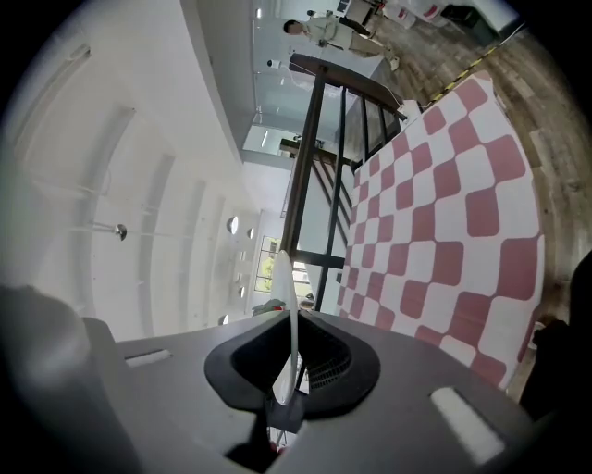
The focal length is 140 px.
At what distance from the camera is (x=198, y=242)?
12.323ft

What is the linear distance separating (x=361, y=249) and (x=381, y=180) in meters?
0.258

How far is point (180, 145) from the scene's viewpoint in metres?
1.878

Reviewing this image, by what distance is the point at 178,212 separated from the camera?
9.142 ft

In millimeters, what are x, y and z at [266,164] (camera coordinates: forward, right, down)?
(2986, -692, -1738)

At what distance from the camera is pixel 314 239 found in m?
2.032

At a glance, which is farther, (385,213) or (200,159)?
(200,159)

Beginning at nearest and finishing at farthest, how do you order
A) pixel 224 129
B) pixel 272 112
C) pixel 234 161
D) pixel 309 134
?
pixel 309 134, pixel 224 129, pixel 234 161, pixel 272 112

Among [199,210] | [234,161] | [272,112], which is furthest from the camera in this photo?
[199,210]

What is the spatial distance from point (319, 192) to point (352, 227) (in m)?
1.747

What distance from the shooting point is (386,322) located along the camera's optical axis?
0.300m

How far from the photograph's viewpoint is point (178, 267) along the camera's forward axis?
3.154 m

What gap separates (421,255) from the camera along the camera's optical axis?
0.823 ft

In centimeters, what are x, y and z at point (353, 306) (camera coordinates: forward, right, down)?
(45.5, 20.5, 24.2)

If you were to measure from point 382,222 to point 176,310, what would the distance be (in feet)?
16.389

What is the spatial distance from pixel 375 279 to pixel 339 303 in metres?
0.233

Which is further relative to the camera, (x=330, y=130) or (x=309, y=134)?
(x=330, y=130)

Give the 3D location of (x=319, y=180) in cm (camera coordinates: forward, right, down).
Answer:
(217.0, 37.2, -96.6)

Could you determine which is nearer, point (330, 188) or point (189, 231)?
point (330, 188)

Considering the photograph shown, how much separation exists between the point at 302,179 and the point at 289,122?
3.897m

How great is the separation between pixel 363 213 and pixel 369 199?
5.7cm

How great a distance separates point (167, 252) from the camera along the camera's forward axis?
268.0 centimetres

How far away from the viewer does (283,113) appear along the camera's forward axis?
10.041 ft
